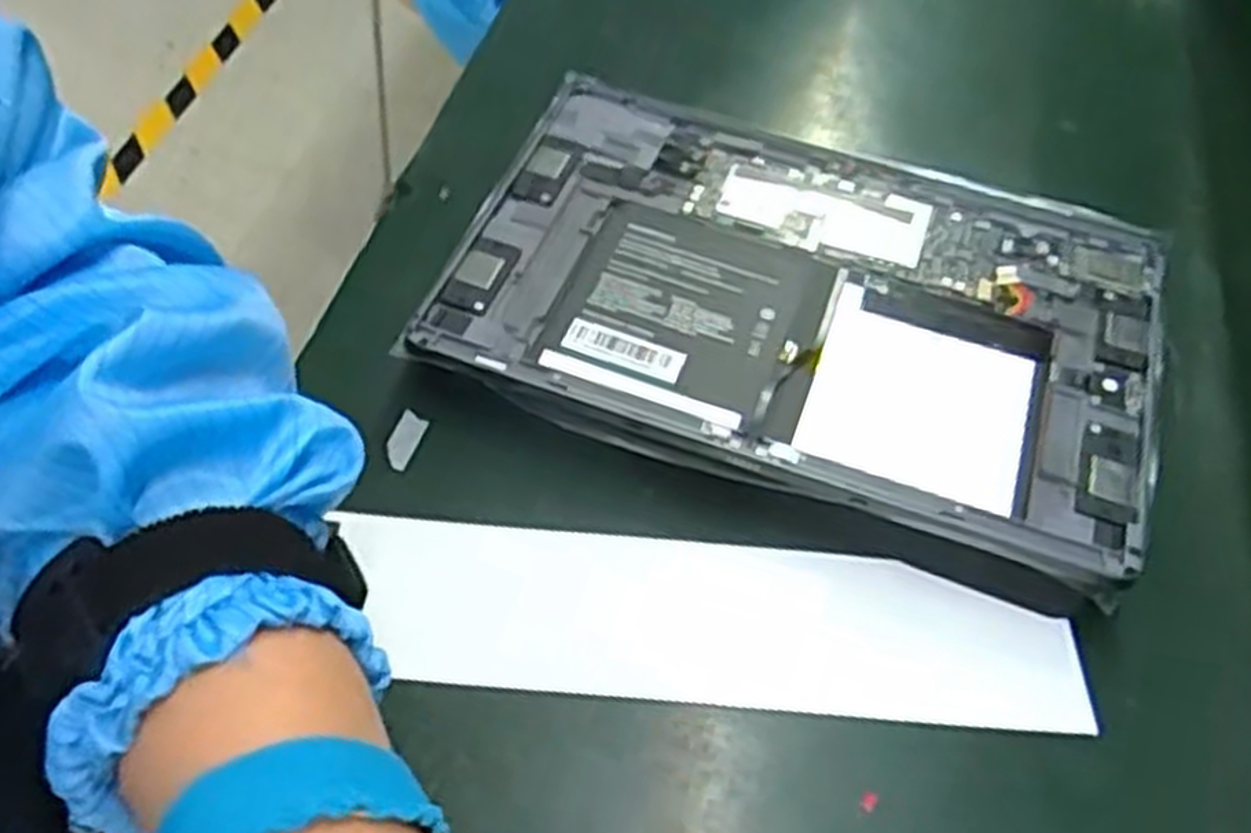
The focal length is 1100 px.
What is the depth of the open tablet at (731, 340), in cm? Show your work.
Endpoints: (466, 227), (1156, 491)
Physical span ≈ 28.2 cm
Apparent span = √((1156 − 466)² + (491 − 227)²) = 739 px
Depth = focal length × physical span / apparent span = 1100 × 28.2 / 739 = 42.0 cm
